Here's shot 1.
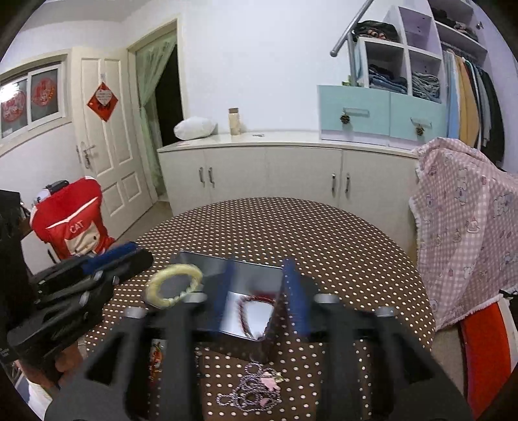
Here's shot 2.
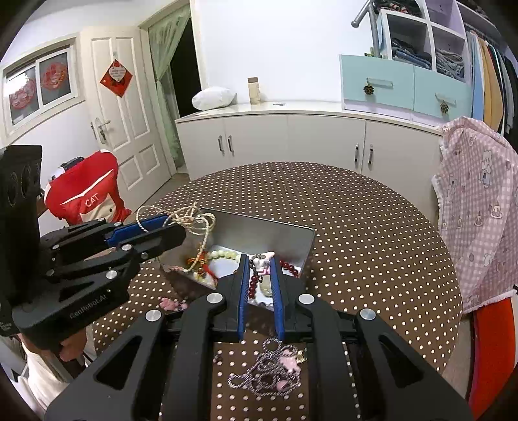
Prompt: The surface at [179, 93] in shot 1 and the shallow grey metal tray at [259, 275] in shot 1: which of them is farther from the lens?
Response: The surface at [179, 93] in shot 1

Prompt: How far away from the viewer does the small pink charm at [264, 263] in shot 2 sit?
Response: 4.7in

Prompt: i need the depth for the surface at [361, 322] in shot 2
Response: 2.4in

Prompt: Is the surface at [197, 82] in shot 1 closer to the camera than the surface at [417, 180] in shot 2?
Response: No

